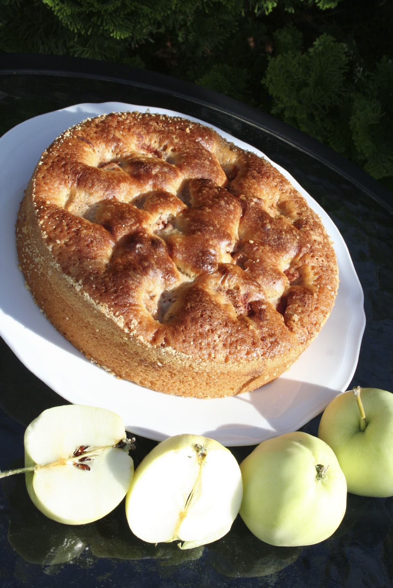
**Question:** Quick one: depth of the apple half with seeds near 77,463? Give it in metres. Digits only.
**Answer:** 0.459

**Question:** What's the grasp width for the whole green apple near 292,490? Give it in metres. Digits only.
**Answer:** 0.068

**Question:** How broad is the apple stem near 360,407? Give it in metres. Digits only.
**Answer:** 0.003

**Question:** Give me the range from the camera to the whole green apple near 292,490. Give it in metres. Digits only.
**Answer:** 0.471

**Question:** Before I do anything, I need to know how wide the green apple near 184,492 is. Give it in metres. Digits only.
**Answer:** 0.073

**Question:** Let's figure out how wide the apple half with seeds near 77,463 is. Give it in metres. Digits only.
**Answer:** 0.068

